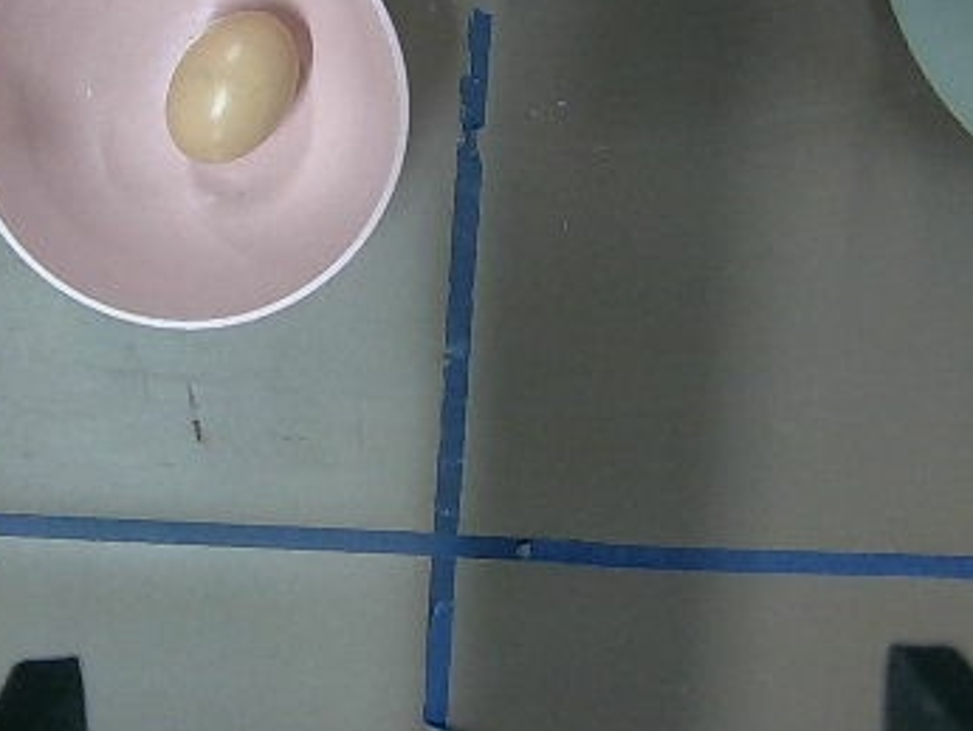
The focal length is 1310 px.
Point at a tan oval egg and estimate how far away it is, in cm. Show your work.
Position in the image: (232, 88)
Endpoints: (177, 142), (289, 30)
Size in pixels = sqrt((289 - 177)^2 + (142 - 30)^2) = 158 px
True size: about 5.6 cm
Depth = focal length * true size / size in pixels = 1310 * 5.6 / 158 = 46.4 cm
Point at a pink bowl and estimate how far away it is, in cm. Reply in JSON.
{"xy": [162, 241], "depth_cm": 47.5}
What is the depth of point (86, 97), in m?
0.487
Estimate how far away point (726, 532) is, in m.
0.530
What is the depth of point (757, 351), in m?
0.516
